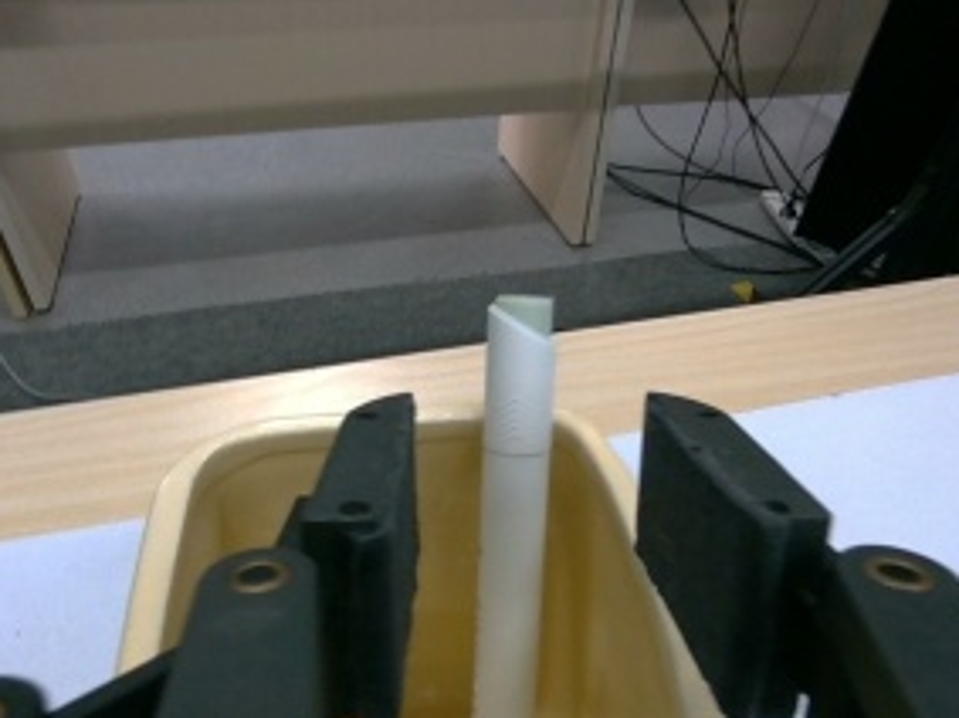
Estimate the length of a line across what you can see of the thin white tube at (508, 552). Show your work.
Real size ≈ 1.0 cm
Edge pixels: (482, 552), (543, 554)
Apparent size = √((543 - 482)² + (554 - 552)²) = 61 px
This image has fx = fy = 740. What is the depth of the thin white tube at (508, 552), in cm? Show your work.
Depth = focal length × real size / apparent size = 740 × 1.0 / 61 = 12.1 cm
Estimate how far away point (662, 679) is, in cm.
9.1
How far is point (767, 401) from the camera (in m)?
0.35
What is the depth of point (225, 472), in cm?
13.9
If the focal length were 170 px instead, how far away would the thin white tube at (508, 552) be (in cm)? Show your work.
Depth = focal length × real size / apparent size = 170 × 1.0 / 61 = 2.8 cm
